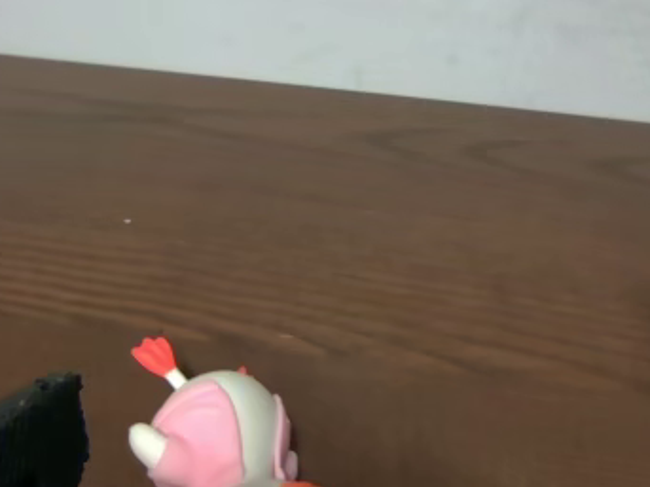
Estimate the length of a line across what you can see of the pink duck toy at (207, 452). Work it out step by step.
Actual span ≈ 5.1 cm
Edge pixels: (154, 481), (283, 412)
Apparent span = √((283 - 154)² + (481 - 412)²) = 146 px
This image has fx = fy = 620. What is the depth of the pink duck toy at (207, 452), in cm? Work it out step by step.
Distance from the camera = focal length × actual span / apparent span = 620 × 5.1 / 146 = 21.7 cm
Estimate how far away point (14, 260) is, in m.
0.36
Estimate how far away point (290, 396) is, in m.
0.30
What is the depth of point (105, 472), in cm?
25.6
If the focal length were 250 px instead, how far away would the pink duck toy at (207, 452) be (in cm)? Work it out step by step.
Distance from the camera = focal length × actual span / apparent span = 250 × 5.1 / 146 = 8.7 cm
